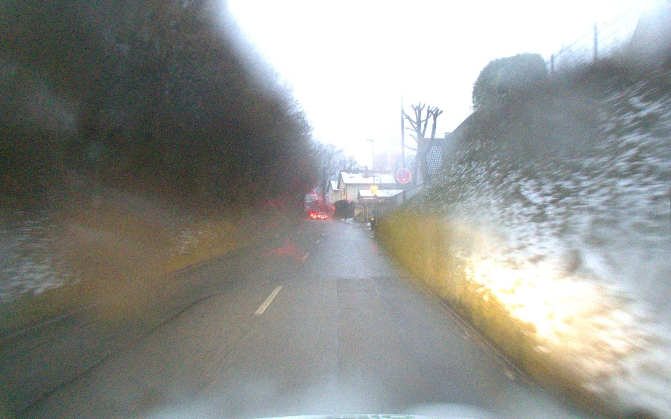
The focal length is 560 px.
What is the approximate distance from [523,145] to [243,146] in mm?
19228

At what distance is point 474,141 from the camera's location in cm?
1634

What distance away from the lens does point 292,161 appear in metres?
35.5

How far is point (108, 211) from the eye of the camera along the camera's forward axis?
1367 cm

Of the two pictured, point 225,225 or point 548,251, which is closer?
point 548,251

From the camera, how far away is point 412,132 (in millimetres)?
23503

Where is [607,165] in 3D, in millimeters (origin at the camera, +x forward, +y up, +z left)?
(7439, 513, -3517)

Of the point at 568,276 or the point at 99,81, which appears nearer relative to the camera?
the point at 568,276

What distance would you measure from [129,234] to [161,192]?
17.7 feet

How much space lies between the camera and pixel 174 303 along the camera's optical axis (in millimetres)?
9683

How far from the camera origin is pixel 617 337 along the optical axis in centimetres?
454

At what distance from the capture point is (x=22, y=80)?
10.8 metres

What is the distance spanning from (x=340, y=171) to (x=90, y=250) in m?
45.0

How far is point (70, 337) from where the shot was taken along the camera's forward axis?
7260mm

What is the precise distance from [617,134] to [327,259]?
10905mm

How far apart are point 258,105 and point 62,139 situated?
6.52 meters

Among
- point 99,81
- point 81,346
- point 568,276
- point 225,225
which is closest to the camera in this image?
point 568,276

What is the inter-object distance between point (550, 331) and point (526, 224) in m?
3.01

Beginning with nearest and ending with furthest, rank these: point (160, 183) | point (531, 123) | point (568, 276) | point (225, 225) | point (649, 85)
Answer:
1. point (568, 276)
2. point (649, 85)
3. point (531, 123)
4. point (160, 183)
5. point (225, 225)

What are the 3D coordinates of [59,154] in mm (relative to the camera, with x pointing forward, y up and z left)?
(12094, 1063, 6024)

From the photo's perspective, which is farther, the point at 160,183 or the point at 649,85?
the point at 160,183

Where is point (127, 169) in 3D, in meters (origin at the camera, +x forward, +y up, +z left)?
(16.99, 1.06, 6.42)

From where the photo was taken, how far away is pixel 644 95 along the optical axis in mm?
7862
